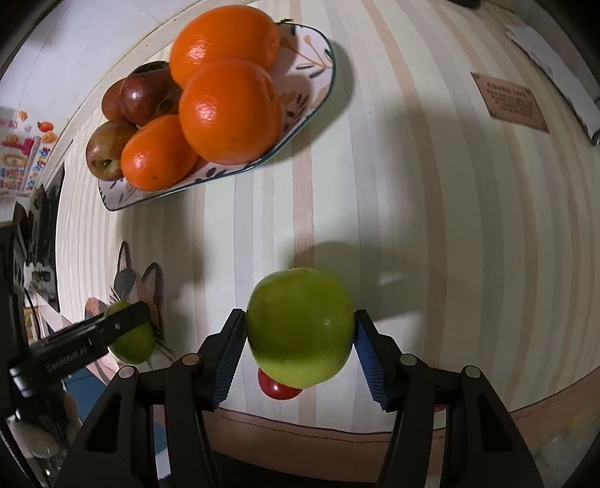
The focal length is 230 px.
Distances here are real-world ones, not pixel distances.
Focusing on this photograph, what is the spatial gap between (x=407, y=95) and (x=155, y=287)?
26.4 cm

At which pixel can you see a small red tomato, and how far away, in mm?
(278, 389), 120 mm

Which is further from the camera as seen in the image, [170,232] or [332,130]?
[170,232]

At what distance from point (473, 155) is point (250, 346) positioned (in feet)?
0.579

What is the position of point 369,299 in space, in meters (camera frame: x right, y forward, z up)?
(0.042, 0.132, -0.026)

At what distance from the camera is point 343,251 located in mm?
137

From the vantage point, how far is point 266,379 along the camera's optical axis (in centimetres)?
12.2

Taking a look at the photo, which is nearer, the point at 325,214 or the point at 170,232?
the point at 325,214

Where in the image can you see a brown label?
(508,101)

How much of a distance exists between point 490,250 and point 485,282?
21 mm

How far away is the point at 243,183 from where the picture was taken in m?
0.158

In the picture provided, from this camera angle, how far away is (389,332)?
0.421 ft

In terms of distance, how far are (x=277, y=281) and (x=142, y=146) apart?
12.5 cm

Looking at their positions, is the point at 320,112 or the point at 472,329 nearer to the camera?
the point at 472,329

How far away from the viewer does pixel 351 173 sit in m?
0.135

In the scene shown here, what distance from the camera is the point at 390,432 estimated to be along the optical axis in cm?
12.4

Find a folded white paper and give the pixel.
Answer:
(551,68)

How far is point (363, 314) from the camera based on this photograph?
0.341 ft

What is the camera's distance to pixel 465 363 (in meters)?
0.111

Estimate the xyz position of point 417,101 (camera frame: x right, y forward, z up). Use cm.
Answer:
(8.3, 12.0, 10.7)
